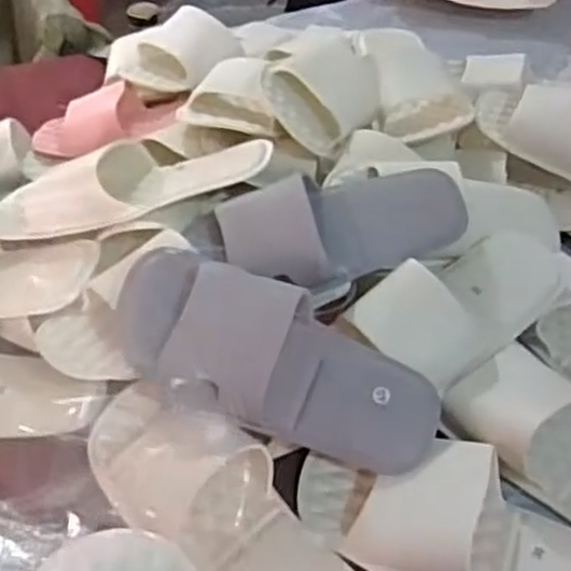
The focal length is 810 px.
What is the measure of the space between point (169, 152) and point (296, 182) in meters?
0.19

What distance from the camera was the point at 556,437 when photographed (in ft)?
2.16

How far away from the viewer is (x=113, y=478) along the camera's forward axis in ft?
1.95

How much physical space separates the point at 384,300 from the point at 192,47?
45.6cm

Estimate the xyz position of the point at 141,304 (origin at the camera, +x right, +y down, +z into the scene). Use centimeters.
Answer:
(-10.6, 1.4, 60.4)

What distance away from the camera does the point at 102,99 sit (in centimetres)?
89.3

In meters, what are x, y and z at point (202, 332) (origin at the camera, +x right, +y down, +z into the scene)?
(-0.060, 0.034, 0.594)

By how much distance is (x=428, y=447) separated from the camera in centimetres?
60.7

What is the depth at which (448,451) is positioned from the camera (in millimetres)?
600

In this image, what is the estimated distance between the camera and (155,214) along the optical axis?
2.324ft

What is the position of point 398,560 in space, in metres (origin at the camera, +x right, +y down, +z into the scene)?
(0.079, 0.192, 0.567)

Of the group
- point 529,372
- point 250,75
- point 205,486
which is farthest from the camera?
point 250,75

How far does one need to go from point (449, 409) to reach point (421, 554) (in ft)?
0.40

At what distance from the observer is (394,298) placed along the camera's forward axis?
0.65 metres

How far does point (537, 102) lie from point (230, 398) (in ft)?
1.48

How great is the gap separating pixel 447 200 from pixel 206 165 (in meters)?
0.22

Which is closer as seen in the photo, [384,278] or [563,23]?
[384,278]

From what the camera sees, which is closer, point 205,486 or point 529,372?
point 205,486

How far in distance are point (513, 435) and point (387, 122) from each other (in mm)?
372

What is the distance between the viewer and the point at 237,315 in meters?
0.59

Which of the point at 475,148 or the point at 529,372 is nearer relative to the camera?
the point at 529,372

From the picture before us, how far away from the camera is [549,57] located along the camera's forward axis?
1.04 metres

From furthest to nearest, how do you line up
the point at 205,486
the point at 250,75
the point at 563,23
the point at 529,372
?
the point at 563,23, the point at 250,75, the point at 529,372, the point at 205,486
